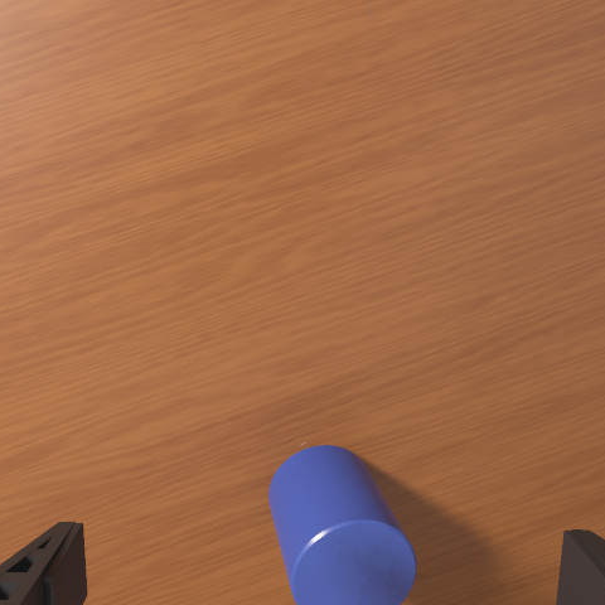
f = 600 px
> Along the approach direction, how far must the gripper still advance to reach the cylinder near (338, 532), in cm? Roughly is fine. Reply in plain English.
Along the tool axis, the cylinder near (338, 532) sits beyond the tool tip by 8cm.
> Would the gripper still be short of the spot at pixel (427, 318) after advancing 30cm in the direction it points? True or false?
False.
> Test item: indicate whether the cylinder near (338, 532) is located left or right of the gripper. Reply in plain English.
Horizontally, the cylinder near (338, 532) is offset from the gripper to the right.
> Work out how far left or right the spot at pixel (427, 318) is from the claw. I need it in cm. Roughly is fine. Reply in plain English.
Compared with the fingertips, the spot at pixel (427, 318) sits off to the side by 6cm to the right.
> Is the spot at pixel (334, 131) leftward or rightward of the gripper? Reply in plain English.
The side of the gripper that the spot at pixel (334, 131) is on is the right.
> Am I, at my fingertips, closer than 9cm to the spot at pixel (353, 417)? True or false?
False.
